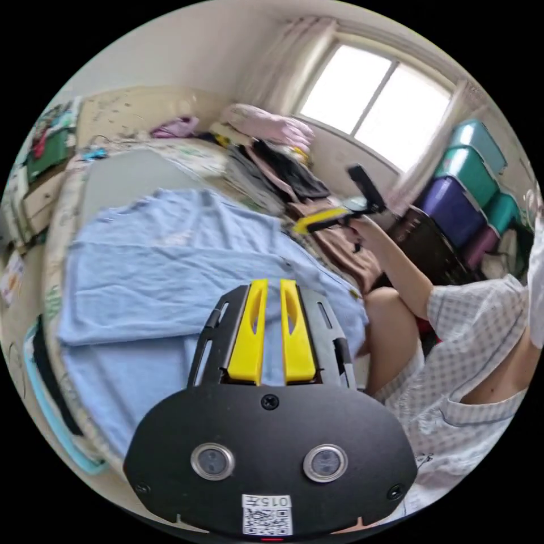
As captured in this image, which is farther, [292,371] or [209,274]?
[209,274]

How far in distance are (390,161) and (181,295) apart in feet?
6.81

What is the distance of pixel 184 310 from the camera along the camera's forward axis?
0.793 feet

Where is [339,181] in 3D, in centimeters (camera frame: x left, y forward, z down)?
(-70.8, 148.2, -104.6)

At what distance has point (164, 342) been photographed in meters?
0.20

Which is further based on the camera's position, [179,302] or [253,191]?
[253,191]

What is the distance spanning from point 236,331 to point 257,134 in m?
1.63

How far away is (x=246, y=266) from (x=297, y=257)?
0.545 feet

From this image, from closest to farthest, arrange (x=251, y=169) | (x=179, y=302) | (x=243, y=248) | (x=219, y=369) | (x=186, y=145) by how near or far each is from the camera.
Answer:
(x=219, y=369)
(x=179, y=302)
(x=243, y=248)
(x=251, y=169)
(x=186, y=145)

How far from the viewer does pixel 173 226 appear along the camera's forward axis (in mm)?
366

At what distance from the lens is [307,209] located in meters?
0.58

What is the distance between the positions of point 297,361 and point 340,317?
1.152 feet

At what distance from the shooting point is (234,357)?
0.218 feet

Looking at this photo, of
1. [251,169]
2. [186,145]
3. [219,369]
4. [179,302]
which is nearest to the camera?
[219,369]

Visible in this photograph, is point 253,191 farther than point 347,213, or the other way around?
point 253,191

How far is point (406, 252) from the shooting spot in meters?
0.88

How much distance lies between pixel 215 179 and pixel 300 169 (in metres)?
0.40

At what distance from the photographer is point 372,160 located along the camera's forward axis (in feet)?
4.02

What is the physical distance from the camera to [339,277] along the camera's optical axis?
0.48m

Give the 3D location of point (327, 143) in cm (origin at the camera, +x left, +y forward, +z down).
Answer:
(-58.6, 133.3, -146.5)

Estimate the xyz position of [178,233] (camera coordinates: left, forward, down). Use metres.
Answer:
(0.249, 0.356, -0.110)

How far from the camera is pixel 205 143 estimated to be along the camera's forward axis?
3.836ft

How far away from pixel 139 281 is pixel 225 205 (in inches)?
13.78
